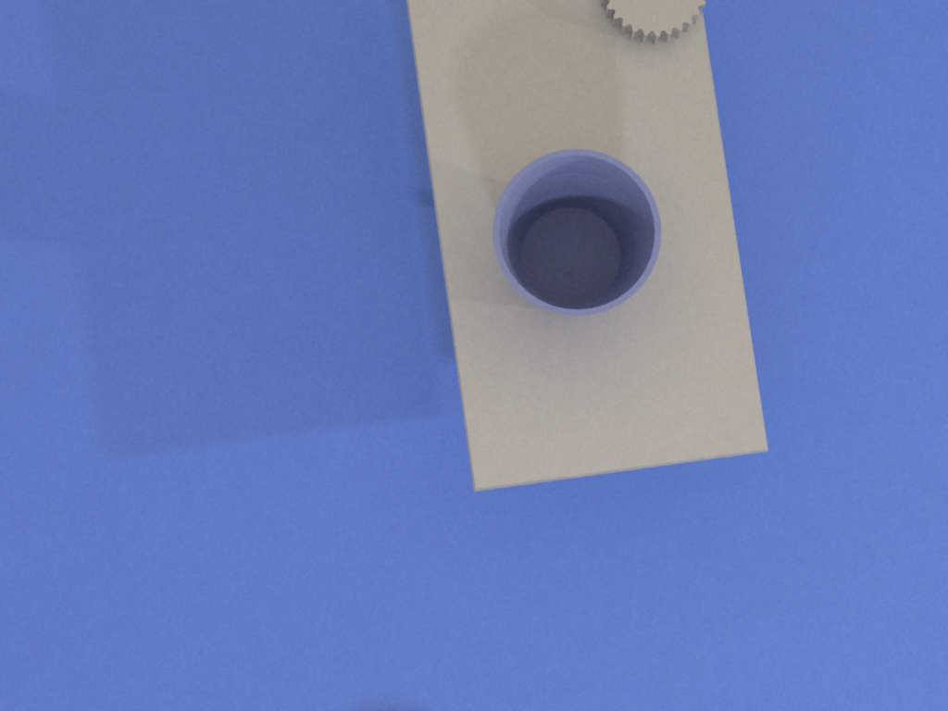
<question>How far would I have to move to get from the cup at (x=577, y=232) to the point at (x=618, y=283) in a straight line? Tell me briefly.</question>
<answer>Around 0.04 metres, point to point.</answer>
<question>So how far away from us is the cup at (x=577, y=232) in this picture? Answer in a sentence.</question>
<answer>I'd estimate 1.36 metres.</answer>
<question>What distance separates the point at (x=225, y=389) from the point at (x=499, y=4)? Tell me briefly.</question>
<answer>About 0.25 metres apart.</answer>
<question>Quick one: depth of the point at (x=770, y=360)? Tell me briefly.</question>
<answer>Depth: 1.44 metres.</answer>
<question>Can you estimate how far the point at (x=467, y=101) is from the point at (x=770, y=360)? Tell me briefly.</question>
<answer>Looks like 0.22 metres.</answer>
